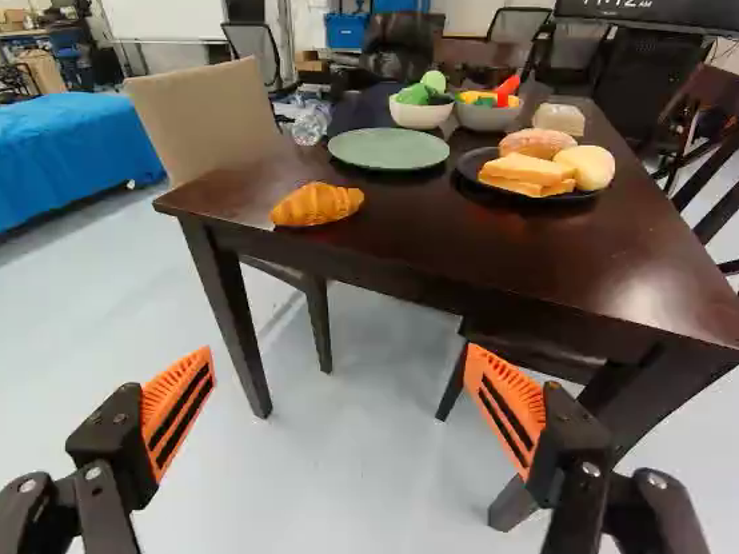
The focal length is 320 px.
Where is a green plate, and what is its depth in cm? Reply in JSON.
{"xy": [388, 147], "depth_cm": 70.6}
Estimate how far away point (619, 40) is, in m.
2.379
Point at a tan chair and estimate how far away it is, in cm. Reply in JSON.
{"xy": [200, 119], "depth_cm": 94.0}
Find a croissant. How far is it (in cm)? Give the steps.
Position in the image: (318, 204)
Opposite edges: (275, 204), (362, 204)
Span in pixels = 362 - 275 = 87 px
True span ≈ 12.6 cm
Depth = focal length · true span / span in pixels = 320 · 12.6 / 87 = 46.3 cm
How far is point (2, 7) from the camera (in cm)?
492.9
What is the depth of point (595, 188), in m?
0.496
